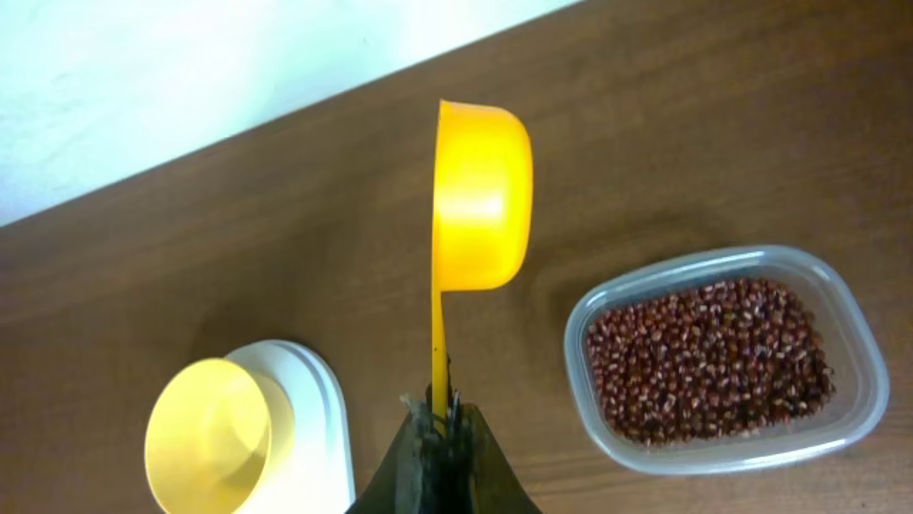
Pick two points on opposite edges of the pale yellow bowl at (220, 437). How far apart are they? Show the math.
Real span ≈ 12.1 cm
Opposite edges: (146, 436), (293, 436)
Span in pixels = 293 − 146 = 147 px
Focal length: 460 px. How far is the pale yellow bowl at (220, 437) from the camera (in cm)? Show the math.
Depth = focal length × real span ÷ span in pixels = 460 × 12.1 ÷ 147 = 37.9 cm
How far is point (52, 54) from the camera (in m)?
0.406
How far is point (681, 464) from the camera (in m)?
0.260
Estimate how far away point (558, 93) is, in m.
0.429
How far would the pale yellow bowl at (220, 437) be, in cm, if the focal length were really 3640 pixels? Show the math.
Depth = focal length × real span ÷ span in pixels = 3640 × 12.1 ÷ 147 = 299.6 cm
